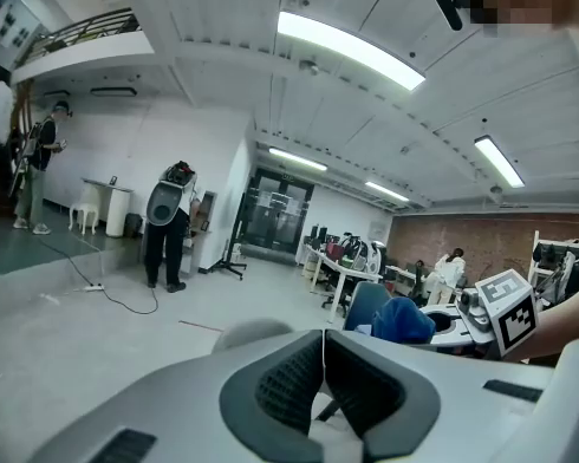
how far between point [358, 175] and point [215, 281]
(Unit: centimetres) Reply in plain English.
Between point [358, 175] and point [215, 281], the distance is 389.3 cm.
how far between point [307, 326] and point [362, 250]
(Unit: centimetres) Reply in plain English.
Between point [307, 326] and point [362, 250], the distance is 124.8 cm.
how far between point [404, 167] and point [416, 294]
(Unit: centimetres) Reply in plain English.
Between point [404, 167] and point [416, 294], the distance is 281.9 cm.
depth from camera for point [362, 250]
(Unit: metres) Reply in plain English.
Relative to the camera, point [362, 250] sits at a depth of 2.294 m.
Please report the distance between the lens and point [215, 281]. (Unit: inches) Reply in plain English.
From the viewpoint of this photo, point [215, 281] is 111.8 in away.
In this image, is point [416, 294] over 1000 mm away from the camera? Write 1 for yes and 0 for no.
1
